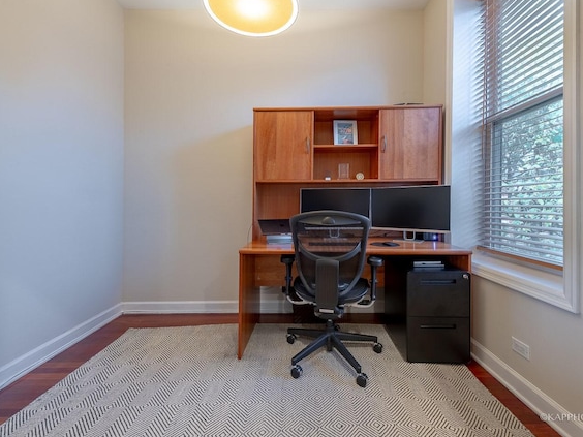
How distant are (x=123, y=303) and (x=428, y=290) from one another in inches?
110

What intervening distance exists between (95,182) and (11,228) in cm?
76

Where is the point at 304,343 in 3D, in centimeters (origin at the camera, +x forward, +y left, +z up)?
(203, -10, -100)

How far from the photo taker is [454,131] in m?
2.01

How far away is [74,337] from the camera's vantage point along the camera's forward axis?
6.70 feet

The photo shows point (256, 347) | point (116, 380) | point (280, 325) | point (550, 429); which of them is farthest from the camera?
point (280, 325)

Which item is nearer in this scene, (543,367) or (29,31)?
(543,367)

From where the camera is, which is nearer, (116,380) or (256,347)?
(116,380)

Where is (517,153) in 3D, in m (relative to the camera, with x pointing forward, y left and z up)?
(1.65, -1.48, 0.43)

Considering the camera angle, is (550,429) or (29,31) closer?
(550,429)

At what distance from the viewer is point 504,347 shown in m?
1.55

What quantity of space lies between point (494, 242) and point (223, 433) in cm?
207

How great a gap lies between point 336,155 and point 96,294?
2.52 meters

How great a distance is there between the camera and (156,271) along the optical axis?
2595 mm

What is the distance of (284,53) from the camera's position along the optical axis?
99.6 inches

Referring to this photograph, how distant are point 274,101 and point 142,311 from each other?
251 centimetres

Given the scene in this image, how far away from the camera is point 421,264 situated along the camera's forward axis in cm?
175

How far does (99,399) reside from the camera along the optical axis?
1439 mm

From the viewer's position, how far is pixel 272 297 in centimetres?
257

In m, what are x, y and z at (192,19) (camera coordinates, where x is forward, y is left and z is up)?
(2.54, 0.98, 1.99)

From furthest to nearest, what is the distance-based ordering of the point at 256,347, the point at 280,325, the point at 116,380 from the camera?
the point at 280,325 → the point at 256,347 → the point at 116,380

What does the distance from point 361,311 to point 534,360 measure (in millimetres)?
1336

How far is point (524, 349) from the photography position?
4.63ft
